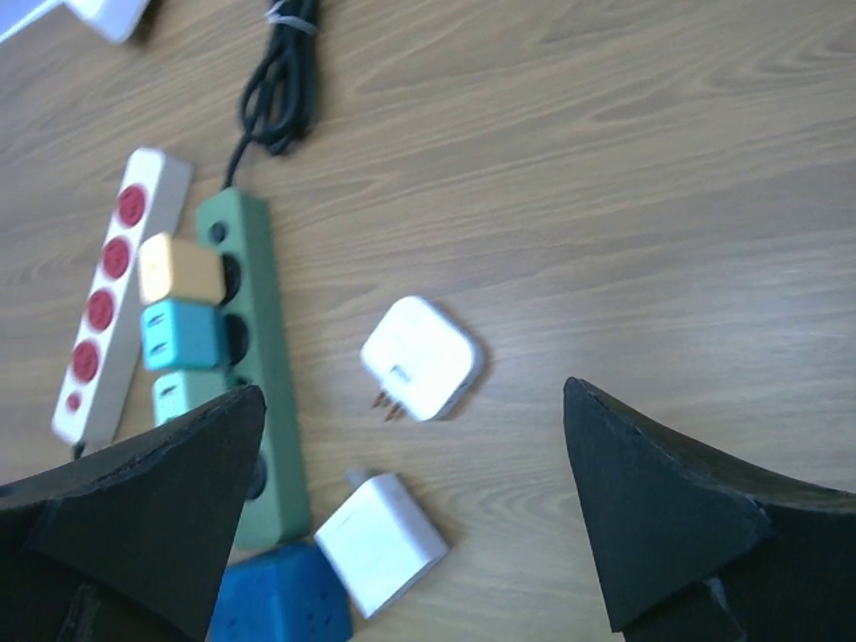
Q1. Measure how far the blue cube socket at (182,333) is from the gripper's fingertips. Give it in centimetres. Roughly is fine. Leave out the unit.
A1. 22

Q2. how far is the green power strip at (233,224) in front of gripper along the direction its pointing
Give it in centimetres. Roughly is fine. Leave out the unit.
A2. 21

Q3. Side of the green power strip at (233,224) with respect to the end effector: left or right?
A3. left

